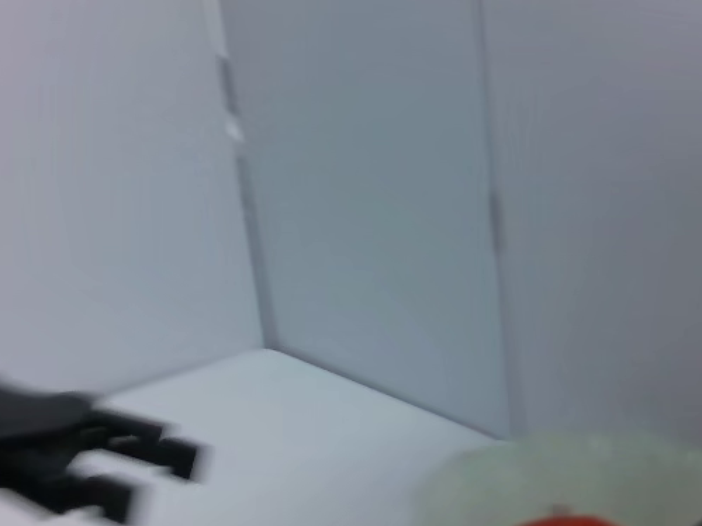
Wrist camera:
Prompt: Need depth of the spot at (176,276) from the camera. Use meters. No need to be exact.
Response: ~0.95 m

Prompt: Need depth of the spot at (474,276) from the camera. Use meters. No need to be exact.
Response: ~0.65 m

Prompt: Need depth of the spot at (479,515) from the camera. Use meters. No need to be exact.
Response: ~0.54 m

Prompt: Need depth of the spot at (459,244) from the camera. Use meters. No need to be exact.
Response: ~0.66 m

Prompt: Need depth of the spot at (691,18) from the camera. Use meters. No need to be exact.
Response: ~0.45 m

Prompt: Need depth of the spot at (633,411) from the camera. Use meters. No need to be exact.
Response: ~0.56 m

